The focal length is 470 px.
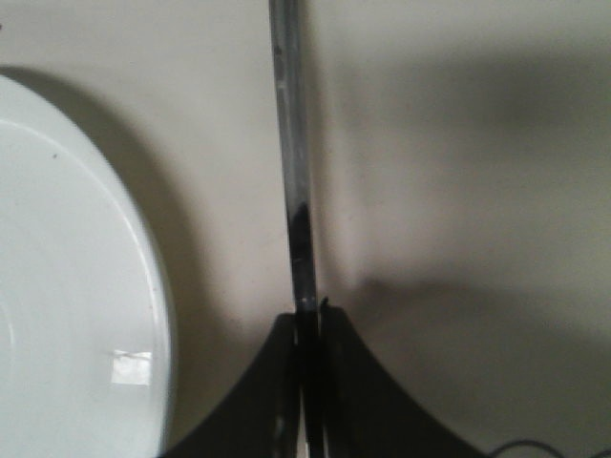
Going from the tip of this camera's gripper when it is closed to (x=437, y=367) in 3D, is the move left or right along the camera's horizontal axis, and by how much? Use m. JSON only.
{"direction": "right", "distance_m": 0.033}

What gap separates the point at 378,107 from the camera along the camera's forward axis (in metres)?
0.135

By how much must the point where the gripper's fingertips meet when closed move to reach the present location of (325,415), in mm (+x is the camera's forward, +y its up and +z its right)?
(-2, -16, 2)

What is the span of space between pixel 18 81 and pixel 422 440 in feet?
0.528

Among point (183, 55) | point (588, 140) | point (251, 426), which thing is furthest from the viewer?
point (183, 55)

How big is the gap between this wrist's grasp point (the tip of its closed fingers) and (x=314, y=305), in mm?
16

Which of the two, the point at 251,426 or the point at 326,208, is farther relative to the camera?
the point at 326,208

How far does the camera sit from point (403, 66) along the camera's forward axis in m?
0.135

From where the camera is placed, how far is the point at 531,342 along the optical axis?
0.123 m

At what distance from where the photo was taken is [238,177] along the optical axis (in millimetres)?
139

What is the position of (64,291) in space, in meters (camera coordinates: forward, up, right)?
(0.150, -0.023, -0.075)

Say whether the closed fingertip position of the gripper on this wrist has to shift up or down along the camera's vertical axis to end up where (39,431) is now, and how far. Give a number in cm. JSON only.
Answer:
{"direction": "down", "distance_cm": 3.5}

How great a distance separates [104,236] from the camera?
0.145 metres

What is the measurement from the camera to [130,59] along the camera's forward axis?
0.148 m

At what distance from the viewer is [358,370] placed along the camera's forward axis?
0.277 feet

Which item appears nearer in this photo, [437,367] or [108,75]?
[437,367]

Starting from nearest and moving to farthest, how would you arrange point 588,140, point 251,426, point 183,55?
point 251,426, point 588,140, point 183,55

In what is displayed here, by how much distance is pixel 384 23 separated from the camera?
0.137 m

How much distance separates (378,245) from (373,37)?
0.060 m

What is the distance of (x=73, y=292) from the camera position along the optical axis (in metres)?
0.149

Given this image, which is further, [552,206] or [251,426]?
[552,206]

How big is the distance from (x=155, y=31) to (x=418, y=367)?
127 millimetres

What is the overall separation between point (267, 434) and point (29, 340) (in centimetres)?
11.9

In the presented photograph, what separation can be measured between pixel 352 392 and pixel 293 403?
1.4 cm

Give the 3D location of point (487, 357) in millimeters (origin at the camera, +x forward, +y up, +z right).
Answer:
(124, -37, 49)

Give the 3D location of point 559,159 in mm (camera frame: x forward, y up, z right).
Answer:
(125, 15, 68)

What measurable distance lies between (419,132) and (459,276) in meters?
0.041
